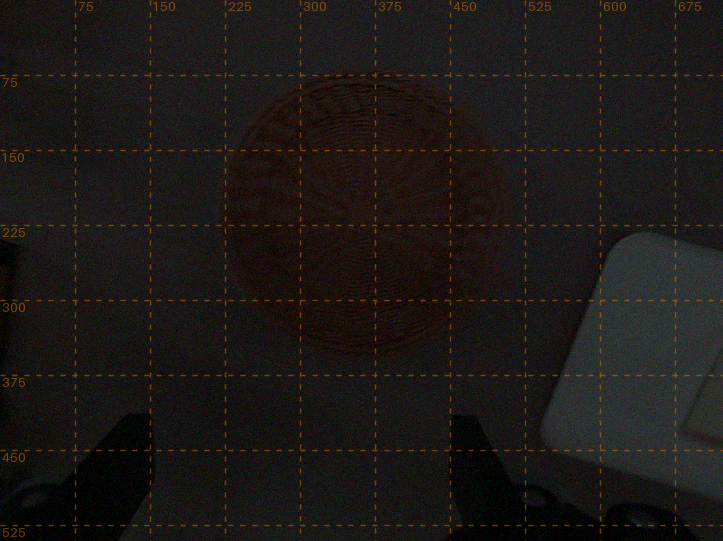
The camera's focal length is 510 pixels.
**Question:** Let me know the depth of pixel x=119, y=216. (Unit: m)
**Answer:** 0.584m.

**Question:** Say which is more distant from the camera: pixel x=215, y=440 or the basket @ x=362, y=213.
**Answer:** Pixel x=215, y=440.

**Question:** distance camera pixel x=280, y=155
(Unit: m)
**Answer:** 0.540m.

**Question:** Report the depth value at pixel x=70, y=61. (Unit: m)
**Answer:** 0.549m.

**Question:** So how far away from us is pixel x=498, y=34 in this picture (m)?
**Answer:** 0.512m.

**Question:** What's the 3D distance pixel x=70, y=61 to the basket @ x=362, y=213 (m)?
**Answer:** 0.370m.

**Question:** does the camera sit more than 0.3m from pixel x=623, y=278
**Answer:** Yes.

